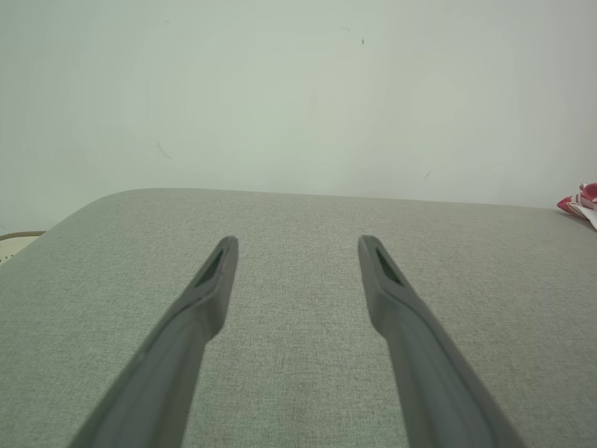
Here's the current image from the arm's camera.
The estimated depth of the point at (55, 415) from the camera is 0.18 metres.
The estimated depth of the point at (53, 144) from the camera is 0.59 metres.
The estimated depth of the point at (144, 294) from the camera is 0.26 metres.
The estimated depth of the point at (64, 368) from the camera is 0.20 metres.
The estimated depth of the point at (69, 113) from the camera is 0.57 metres.
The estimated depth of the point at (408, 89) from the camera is 0.56 metres.
